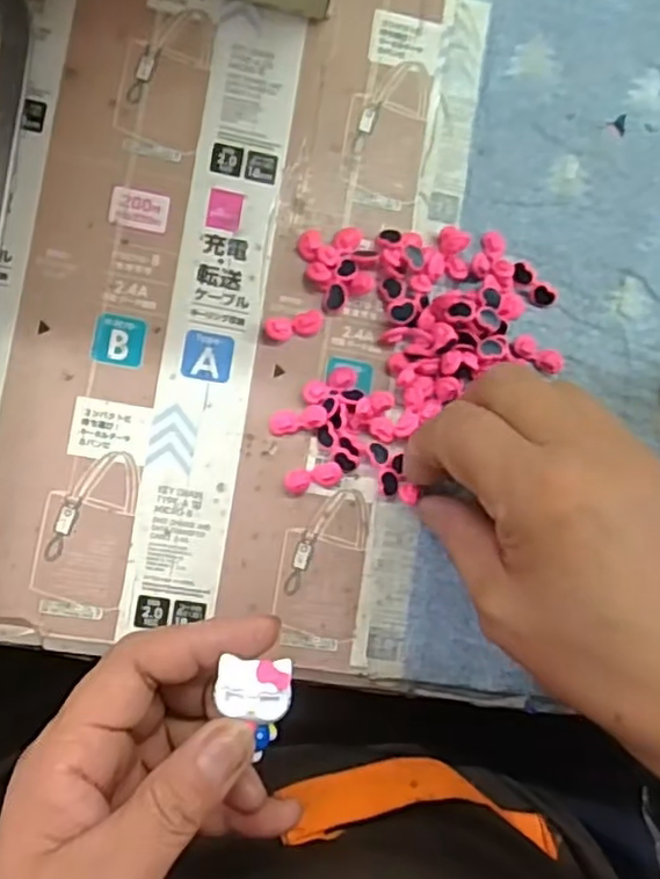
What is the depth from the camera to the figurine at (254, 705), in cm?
25.1
